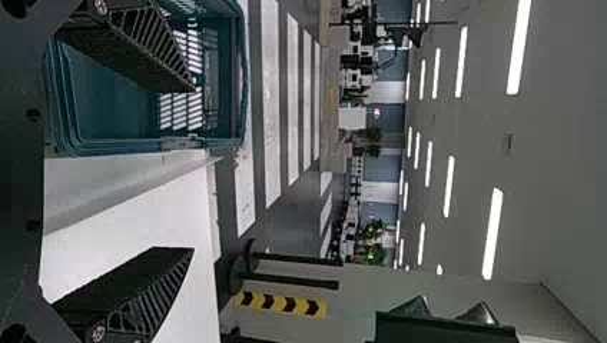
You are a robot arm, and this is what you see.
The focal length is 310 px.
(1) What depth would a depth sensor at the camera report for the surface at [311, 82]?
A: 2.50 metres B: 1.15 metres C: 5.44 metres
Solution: C
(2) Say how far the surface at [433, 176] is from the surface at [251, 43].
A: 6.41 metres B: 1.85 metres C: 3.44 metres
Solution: A
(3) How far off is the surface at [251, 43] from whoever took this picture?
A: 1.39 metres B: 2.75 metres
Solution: B
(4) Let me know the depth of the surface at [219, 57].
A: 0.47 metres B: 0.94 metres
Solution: A
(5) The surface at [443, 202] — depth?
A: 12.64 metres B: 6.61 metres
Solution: B
